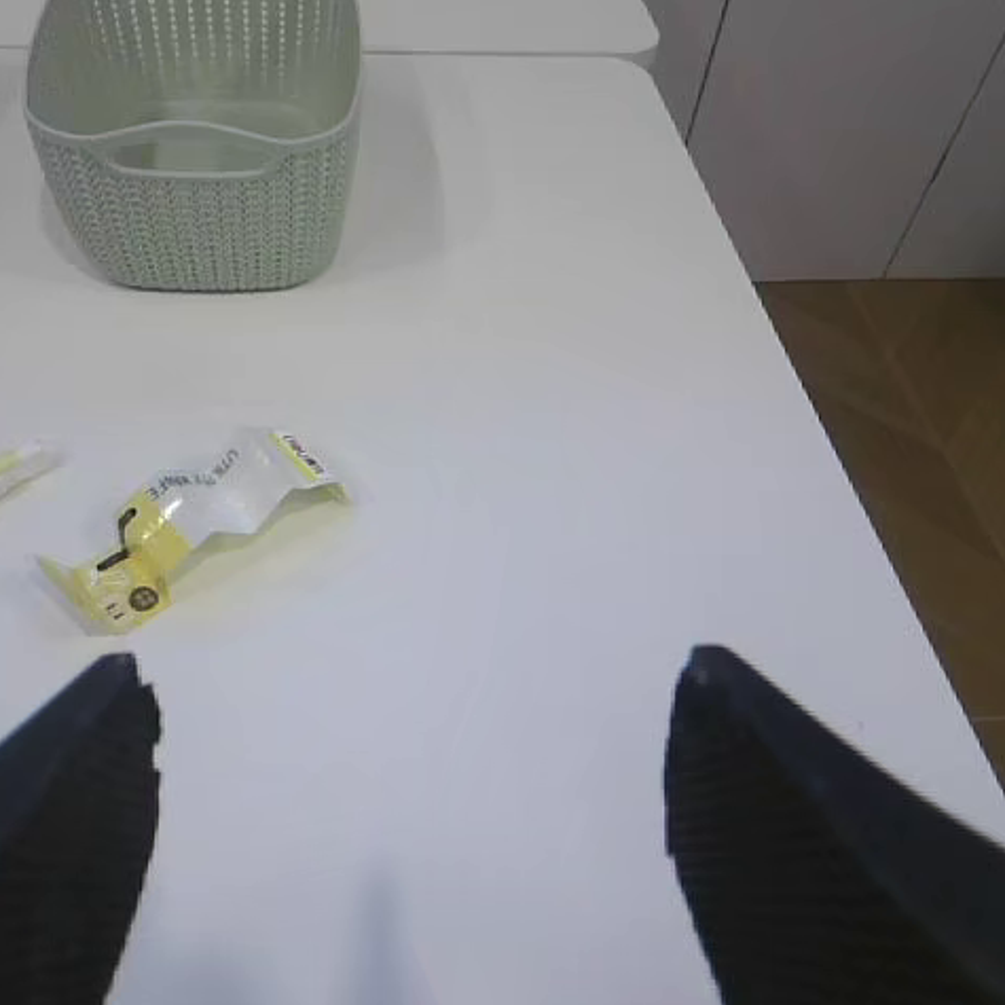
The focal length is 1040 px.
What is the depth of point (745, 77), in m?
1.343
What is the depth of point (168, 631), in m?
0.395
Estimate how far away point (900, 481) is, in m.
1.327
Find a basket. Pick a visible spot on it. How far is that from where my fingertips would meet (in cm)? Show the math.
Where the fingertips would meet: at (407, 680), depth ≈ 12.1 cm
Basket: at (174, 185), depth ≈ 45.8 cm
Forward = object depth − fingertip depth = 45.8 − 12.1 = 33.7 cm
Right of the fingertips ≈ -10.6 cm
Down from the fingertips ≈ -14.8 cm
Straight-line distance = √(forward² + right² + down²) = √(33.7² + (-10.6)² + (-14.8)²) = 38.3 cm
